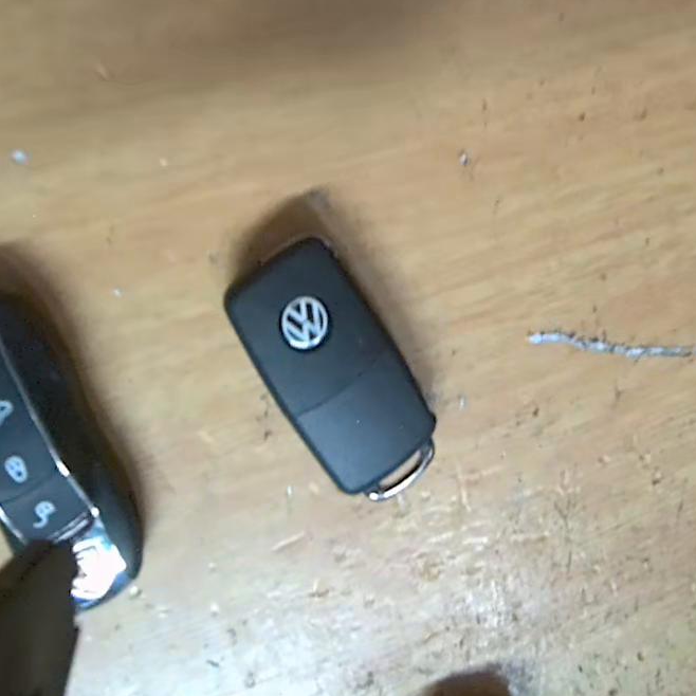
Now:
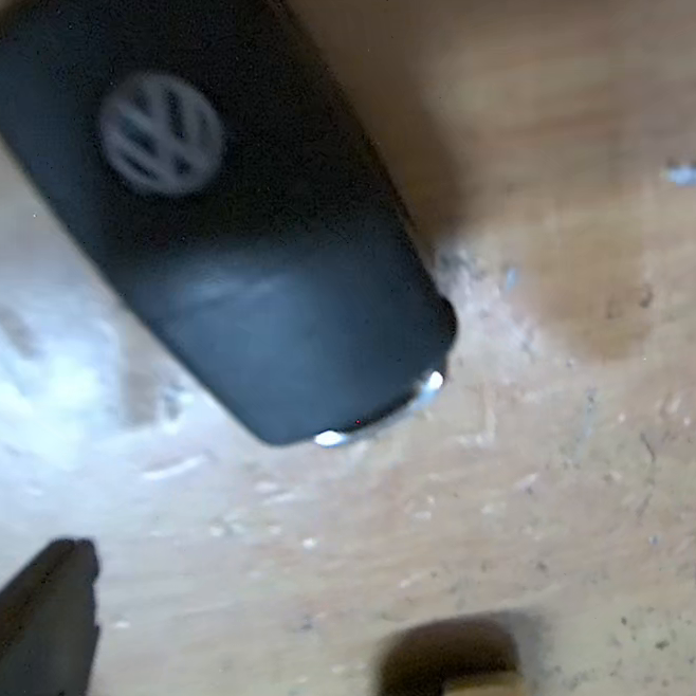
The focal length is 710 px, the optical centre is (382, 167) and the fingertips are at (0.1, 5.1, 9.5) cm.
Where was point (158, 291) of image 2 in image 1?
[297, 399]
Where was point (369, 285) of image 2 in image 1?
[392, 389]
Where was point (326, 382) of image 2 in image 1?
[376, 448]
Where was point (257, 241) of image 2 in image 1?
[342, 368]
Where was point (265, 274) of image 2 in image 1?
[346, 385]
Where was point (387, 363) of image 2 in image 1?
[406, 435]
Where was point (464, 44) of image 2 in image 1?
[422, 285]
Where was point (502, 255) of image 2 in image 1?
[456, 390]
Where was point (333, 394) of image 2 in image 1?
[380, 455]
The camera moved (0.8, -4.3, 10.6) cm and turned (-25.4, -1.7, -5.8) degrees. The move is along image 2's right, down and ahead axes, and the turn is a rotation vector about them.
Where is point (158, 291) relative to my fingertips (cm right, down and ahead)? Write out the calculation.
In image 1: (297, 399)
Lens distortion: small, but non-square pixels can throw off triangulation
Estimated depth ~ 8.0 cm
Right of the camera = (x - centre x) * depth / focal length = (158 - 382) * 8.0 / 710 = -2.5 cm
Down from the camera = (y - centre y) * depth / focal length = (291 - 167) * 8.0 / 710 = 1.4 cm
From the fingertips = (right, down, depth) - fingertips = (-2.5, 1.4, 8.0) - (0.1, 5.1, 9.5) = (-2.6, -3.7, -1.5) cm
Would closing now pinch that exact spot? no
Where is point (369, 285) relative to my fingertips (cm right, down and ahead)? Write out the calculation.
In image 1: (392, 389)
Lens distortion: small, but non-square pixels can throw off triangulation
Estimated depth ~ 8.4 cm
Right of the camera = (x - centre x) * depth / focal length = (369 - 382) * 8.4 / 710 = -0.2 cm
Down from the camera = (y - centre y) * depth / focal length = (285 - 167) * 8.4 / 710 = 1.4 cm
From the fingertips = (right, down, depth) - fingertips = (-0.2, 1.4, 8.4) - (0.1, 5.1, 9.5) = (-0.3, -3.7, -1.1) cm
Would closing now pinch that exact spot? no
